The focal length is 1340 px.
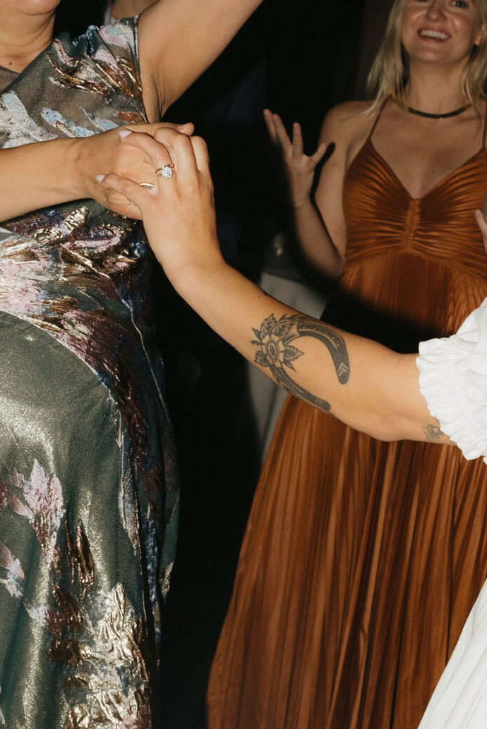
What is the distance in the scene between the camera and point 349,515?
292 centimetres

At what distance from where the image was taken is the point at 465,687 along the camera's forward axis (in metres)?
1.45

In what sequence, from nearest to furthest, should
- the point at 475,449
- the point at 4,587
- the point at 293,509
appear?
1. the point at 475,449
2. the point at 4,587
3. the point at 293,509

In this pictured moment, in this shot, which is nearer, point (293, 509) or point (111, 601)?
point (111, 601)

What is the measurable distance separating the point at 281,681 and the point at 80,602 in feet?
4.39

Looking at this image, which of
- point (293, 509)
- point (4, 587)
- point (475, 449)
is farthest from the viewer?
point (293, 509)

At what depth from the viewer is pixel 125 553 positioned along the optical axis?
1743mm

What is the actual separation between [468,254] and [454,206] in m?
0.11

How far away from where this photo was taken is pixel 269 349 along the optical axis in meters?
1.43

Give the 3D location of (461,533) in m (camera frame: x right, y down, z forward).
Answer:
(0.46, 0.35, 2.89)

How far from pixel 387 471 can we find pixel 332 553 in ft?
0.69

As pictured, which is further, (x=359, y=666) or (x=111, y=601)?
(x=359, y=666)

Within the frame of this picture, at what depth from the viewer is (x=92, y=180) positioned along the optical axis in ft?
4.95

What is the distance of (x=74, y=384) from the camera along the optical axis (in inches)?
67.5

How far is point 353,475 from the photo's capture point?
2909mm

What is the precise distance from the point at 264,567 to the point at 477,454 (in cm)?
171

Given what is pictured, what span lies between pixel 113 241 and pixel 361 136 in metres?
1.54

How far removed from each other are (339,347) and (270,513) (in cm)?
159

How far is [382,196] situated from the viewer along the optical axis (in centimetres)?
308

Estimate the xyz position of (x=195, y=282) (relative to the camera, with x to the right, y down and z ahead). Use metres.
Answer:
(-0.05, -0.09, 1.45)

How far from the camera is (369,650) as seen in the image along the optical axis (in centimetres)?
295

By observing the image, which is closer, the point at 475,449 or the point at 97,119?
the point at 475,449

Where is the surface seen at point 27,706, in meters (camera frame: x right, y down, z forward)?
(-0.26, 0.42, 1.72)
